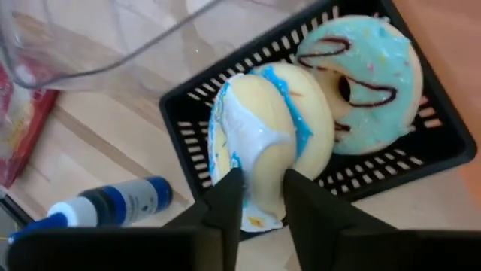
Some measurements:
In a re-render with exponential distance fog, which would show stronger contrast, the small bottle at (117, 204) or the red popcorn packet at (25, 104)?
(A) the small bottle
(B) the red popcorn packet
(A) the small bottle

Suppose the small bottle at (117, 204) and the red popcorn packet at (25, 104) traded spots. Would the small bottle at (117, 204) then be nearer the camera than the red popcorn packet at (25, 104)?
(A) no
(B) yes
(A) no

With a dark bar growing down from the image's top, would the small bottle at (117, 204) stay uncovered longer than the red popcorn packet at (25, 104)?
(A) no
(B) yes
(B) yes

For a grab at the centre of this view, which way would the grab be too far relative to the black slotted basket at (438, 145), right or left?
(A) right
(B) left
(B) left

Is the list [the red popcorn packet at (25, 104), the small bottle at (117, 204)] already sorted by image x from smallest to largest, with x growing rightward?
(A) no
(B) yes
(B) yes

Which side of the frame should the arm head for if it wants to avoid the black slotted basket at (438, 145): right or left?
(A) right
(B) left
(B) left

